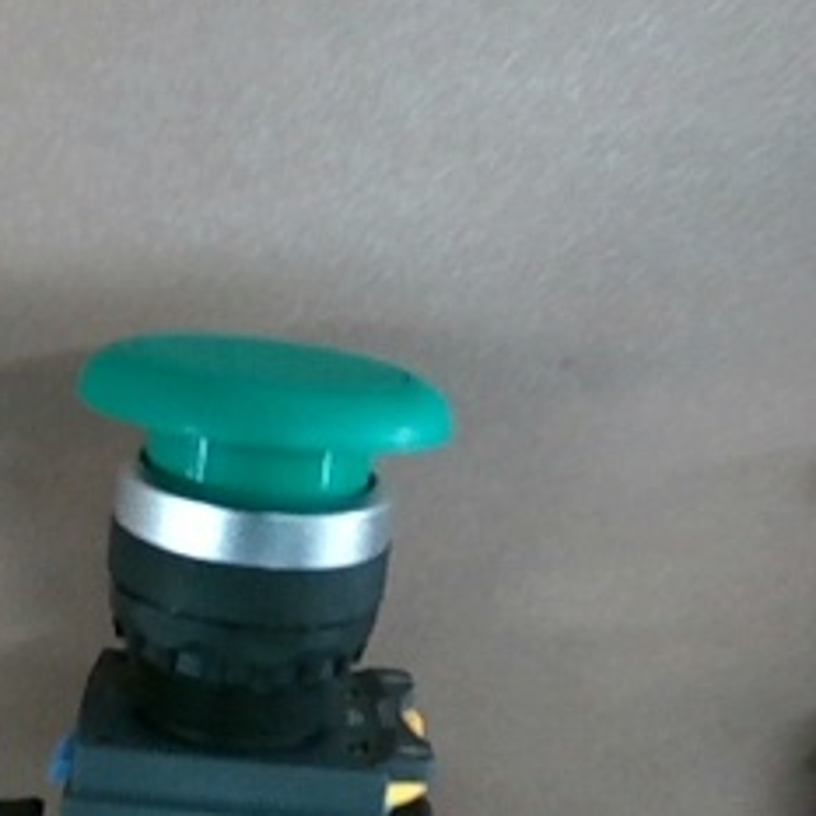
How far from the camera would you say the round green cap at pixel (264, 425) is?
Close to 12.8 centimetres.

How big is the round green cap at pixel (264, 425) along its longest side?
Roughly 3.5 centimetres at its longest.

